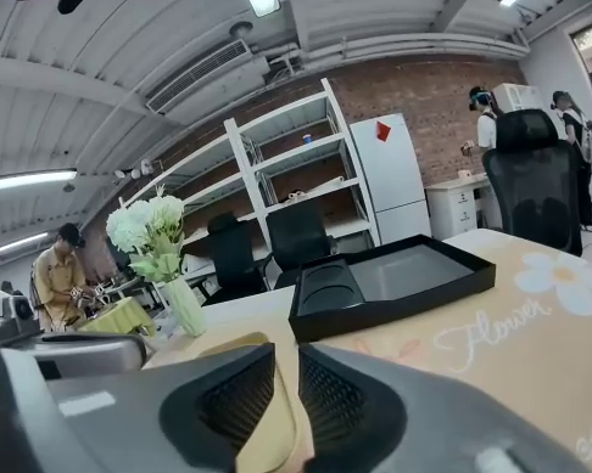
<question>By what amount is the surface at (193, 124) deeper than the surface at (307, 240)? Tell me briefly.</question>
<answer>Roughly 0.68 m farther from the camera.</answer>
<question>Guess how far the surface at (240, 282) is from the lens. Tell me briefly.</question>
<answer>1.60 m from the camera.</answer>
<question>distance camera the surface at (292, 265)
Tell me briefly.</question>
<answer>Approximately 1.51 m.</answer>
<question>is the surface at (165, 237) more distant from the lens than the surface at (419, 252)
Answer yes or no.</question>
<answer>no</answer>
